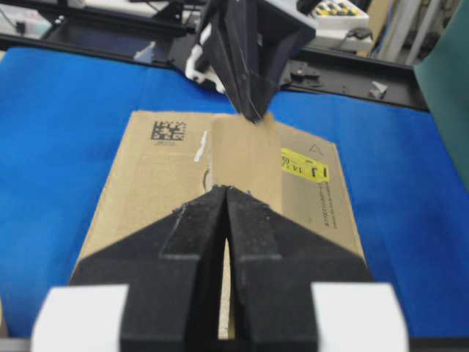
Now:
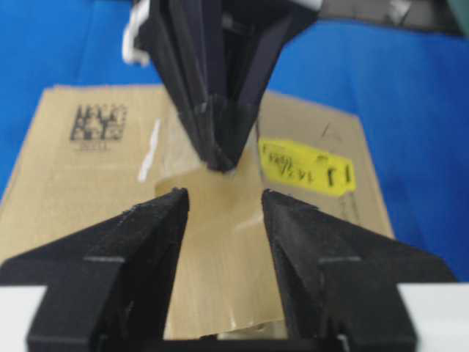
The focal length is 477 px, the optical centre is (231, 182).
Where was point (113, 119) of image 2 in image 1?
[178, 129]
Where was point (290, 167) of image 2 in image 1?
[288, 163]
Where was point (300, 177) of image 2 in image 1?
[294, 169]
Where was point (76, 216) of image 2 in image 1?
[157, 177]
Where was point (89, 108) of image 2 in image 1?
[162, 123]
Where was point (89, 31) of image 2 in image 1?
[144, 89]
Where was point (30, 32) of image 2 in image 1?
[101, 87]
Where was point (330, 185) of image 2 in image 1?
[313, 176]
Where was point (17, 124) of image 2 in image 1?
[94, 145]
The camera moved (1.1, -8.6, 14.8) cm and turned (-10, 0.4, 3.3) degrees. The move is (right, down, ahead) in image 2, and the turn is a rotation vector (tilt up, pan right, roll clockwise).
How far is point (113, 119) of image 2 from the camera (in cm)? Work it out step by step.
Same point in image 1: (178, 129)
Lens distortion: small
With the camera's turn undone = (178, 129) rotated by (10, -0.4, -3.3) degrees = (167, 46)
Disparity in y = 46 - 119 = -73 px
Pixels from centre = 46 - 182 = -136 px
Depth = (focal length * move down - pixels from centre * move ahead) / disparity = (477 * (-8.6) - (-136) * 14.8) / (-73) = (-4102.2 - (-2012.8)) / (-73) = -2089.4 / (-73) = 28.6 cm
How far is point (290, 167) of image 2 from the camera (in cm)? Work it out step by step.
Same point in image 1: (288, 163)
Lens distortion: small
With the camera's turn undone = (288, 163) rotated by (10, -0.4, -3.3) degrees = (282, 75)
Disparity in y = 75 - 167 = -92 px
Pixels from centre = 75 - 182 = -107 px
Depth = (focal length * move down - pixels from centre * move ahead) / disparity = (477 * (-8.6) - (-107) * 14.8) / (-92) = (-4102.2 - (-1583.6)) / (-92) = -2518.6 / (-92) = 27.4 cm
